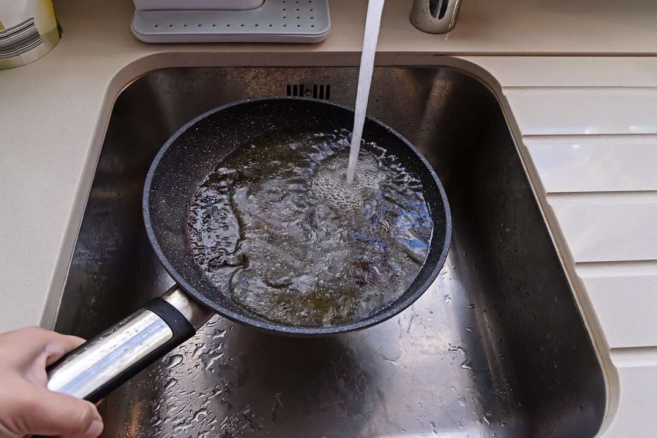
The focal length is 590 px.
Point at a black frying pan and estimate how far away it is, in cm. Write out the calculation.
Location: (183, 268)
Edges: (48, 383), (380, 123)
Apparent span = √((380 − 48)² + (383 − 123)²) = 422 px
Real span ≈ 41.6 cm
Distance = focal length × real span ÷ apparent span = 590 × 41.6 ÷ 422 = 58.2 cm
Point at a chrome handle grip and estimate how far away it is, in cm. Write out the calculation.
Location: (128, 346)
Edges: (51, 389), (197, 304)
Apparent span = √((197 − 51)² + (389 − 304)²) = 169 px
Real span ≈ 13.5 cm
Distance = focal length × real span ÷ apparent span = 590 × 13.5 ÷ 169 = 47.1 cm
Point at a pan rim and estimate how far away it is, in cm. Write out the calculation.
Location: (271, 324)
Edges: (142, 201), (436, 274)
Apparent span = √((436 − 142)² + (274 − 201)²) = 303 px
Real span ≈ 27.0 cm
Distance = focal length × real span ÷ apparent span = 590 × 27.0 ÷ 303 = 52.6 cm
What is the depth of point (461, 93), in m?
0.787
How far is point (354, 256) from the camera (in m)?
0.622
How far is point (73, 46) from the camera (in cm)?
72.4
